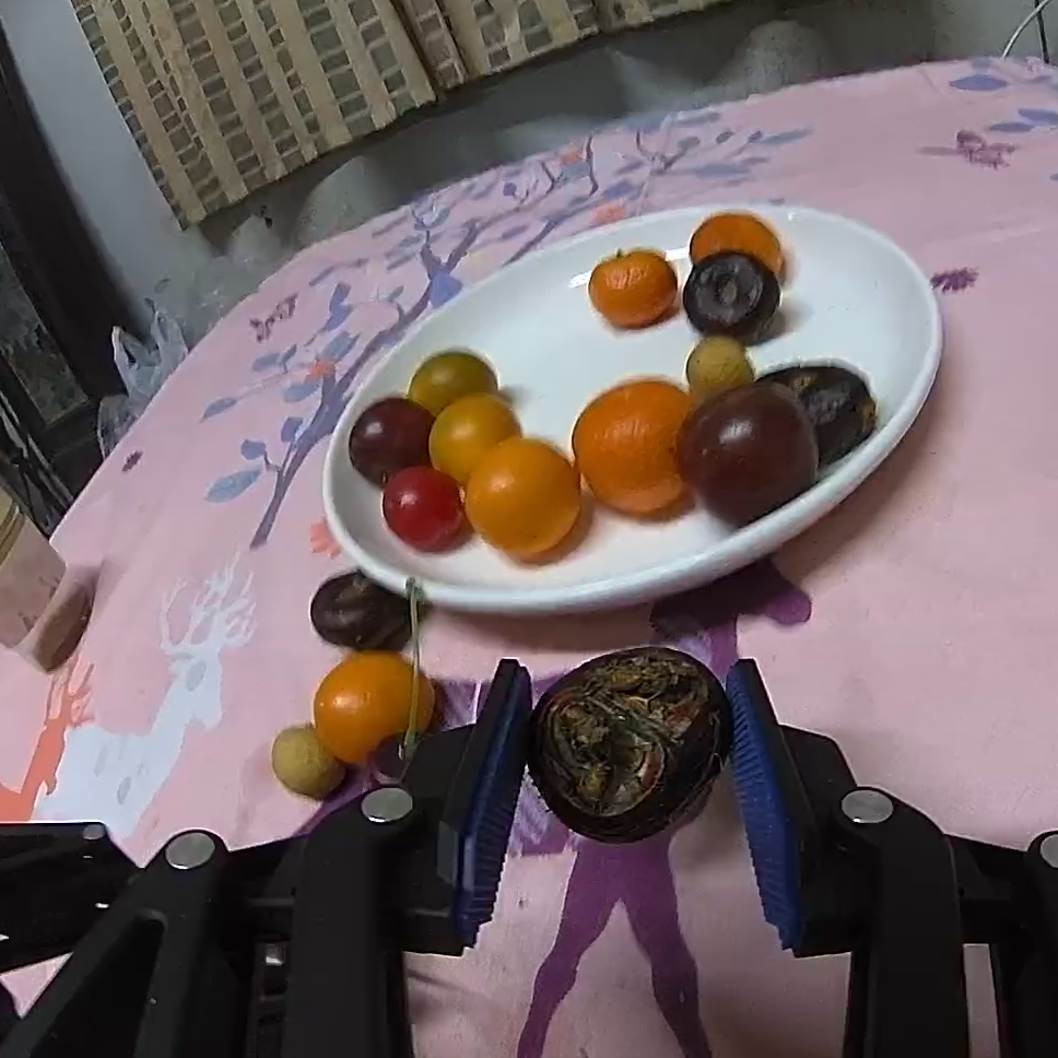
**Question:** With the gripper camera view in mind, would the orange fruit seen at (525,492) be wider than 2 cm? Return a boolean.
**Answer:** true

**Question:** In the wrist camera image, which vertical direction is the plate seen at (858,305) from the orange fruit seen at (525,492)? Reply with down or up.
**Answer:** up

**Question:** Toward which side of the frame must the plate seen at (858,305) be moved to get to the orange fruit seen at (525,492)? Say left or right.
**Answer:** left

